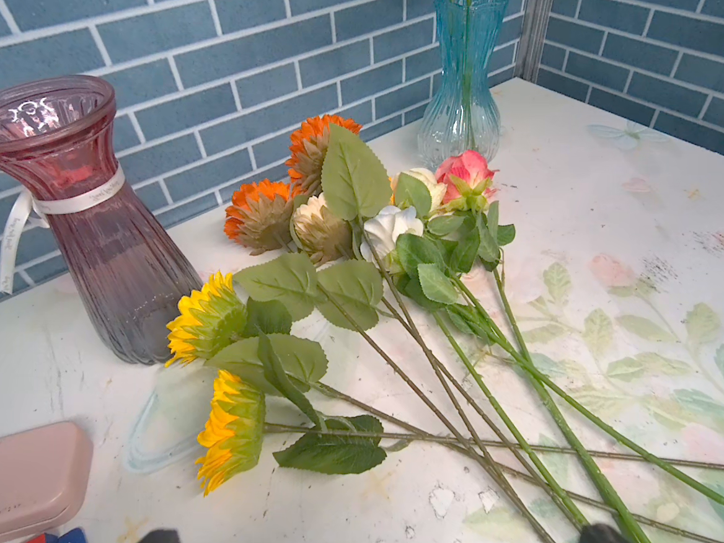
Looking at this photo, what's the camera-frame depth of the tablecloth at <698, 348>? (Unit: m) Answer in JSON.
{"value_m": 0.368}
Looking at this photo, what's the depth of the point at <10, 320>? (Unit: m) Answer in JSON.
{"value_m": 0.460}
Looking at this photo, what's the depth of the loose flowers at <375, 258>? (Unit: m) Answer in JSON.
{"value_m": 0.420}
